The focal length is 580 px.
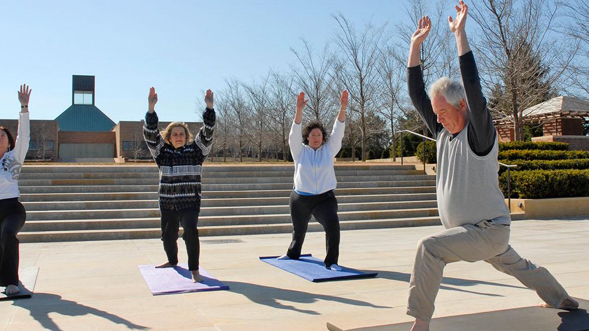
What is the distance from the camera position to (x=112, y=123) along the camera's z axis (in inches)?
2445

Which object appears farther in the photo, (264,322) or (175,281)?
(175,281)

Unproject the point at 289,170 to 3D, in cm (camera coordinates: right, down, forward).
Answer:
(-12, 14, 1543)

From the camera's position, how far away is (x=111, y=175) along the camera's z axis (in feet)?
46.2

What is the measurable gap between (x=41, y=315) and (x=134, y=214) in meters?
7.27

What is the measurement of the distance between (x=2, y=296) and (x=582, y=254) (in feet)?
22.6

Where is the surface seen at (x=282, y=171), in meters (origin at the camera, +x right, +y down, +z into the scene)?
(-0.31, 0.16, 15.43)

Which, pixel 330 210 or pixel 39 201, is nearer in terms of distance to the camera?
pixel 330 210

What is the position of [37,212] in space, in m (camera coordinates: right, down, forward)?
(-5.01, 0.91, 11.64)

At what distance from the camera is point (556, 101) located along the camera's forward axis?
26.9m

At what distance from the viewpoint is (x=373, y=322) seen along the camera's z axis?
14.6ft

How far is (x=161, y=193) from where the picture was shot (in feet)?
20.8

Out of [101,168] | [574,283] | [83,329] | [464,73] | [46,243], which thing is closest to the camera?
[464,73]

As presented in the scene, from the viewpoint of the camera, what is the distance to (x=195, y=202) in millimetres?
6250

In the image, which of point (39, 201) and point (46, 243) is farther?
point (39, 201)

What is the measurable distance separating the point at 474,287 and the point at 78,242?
6991 millimetres

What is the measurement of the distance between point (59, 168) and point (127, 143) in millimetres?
30555

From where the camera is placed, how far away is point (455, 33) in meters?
3.46

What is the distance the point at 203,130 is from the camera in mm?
6303

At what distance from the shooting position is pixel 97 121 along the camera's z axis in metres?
61.6

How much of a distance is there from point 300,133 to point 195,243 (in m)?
1.77

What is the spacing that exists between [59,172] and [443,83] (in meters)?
12.2

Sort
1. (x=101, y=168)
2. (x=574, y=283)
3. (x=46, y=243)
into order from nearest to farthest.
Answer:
(x=574, y=283)
(x=46, y=243)
(x=101, y=168)
